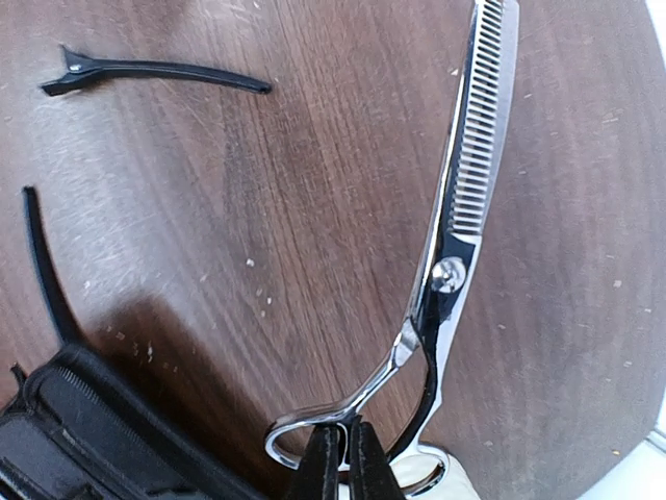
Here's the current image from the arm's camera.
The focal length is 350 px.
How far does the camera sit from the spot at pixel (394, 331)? 0.194 m
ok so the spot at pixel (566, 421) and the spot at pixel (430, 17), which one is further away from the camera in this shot the spot at pixel (566, 421)
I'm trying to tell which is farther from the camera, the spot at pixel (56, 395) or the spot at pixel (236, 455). the spot at pixel (236, 455)
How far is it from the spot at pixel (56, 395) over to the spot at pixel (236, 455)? 0.115 m
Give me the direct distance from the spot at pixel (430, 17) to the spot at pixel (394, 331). 0.180 m
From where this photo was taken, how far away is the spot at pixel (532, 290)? 0.213 m
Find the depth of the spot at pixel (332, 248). 0.177 m
